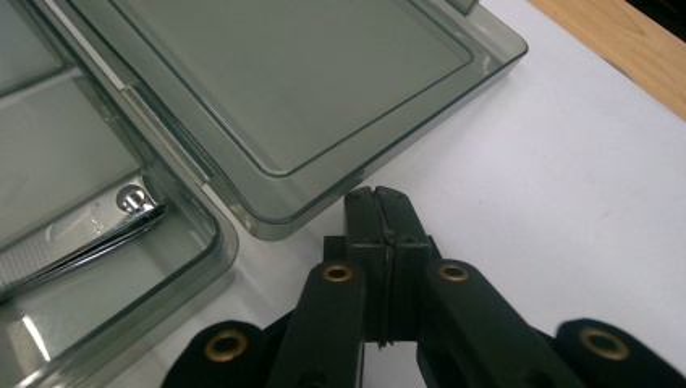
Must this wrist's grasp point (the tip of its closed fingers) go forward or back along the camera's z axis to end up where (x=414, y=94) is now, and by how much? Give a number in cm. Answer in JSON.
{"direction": "forward", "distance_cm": 2.4}

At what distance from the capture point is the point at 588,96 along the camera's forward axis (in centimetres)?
15.6

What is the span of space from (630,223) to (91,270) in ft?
0.592

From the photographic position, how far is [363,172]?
0.107 meters

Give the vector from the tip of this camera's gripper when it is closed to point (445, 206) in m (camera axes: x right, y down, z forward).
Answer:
(0.027, -0.002, 0.010)

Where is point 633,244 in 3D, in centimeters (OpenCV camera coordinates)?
(10.7, 1.9, 12.8)

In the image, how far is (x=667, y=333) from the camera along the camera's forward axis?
0.116 meters

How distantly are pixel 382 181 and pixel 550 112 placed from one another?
84 millimetres

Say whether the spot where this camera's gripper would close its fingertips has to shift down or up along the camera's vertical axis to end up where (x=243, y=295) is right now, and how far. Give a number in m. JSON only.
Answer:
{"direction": "down", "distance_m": 0.022}

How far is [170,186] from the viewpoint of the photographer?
104 mm

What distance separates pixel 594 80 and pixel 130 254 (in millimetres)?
199

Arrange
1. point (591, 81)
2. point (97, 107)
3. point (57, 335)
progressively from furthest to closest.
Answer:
point (591, 81)
point (97, 107)
point (57, 335)

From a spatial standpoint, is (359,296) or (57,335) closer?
(359,296)

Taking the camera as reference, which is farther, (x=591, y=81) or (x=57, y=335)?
(x=591, y=81)

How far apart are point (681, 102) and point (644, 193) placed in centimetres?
10.0

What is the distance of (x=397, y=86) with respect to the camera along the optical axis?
5.42 inches

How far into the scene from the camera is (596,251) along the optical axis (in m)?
0.124

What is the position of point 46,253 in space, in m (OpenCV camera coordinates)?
(-0.077, 0.015, 0.091)

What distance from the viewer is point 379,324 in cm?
7.8

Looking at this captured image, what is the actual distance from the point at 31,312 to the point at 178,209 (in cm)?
4.3

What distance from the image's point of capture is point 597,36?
207 millimetres

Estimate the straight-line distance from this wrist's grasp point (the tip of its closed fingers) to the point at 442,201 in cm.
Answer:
2.8

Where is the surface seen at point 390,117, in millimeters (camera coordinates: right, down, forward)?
(18, -28, 130)

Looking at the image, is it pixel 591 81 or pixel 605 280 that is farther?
pixel 591 81

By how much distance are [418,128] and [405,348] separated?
0.078m

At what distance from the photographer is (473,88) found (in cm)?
14.2

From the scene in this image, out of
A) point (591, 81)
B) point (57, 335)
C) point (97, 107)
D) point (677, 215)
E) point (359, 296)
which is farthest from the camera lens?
point (591, 81)
